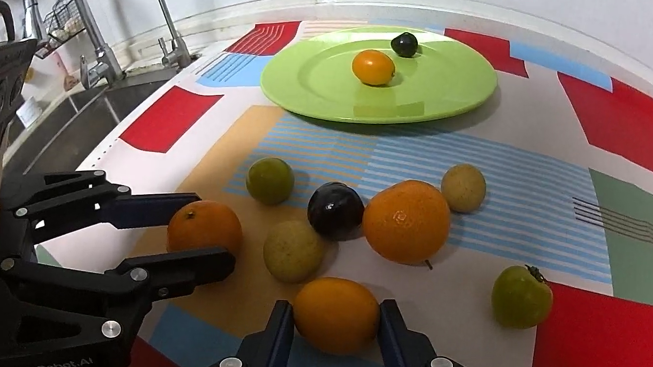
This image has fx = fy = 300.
Looking at the small orange, how wide is it? In m, please. Just the number.
0.033
Depth reading at the small orange? In m, please. Just the number.
0.104
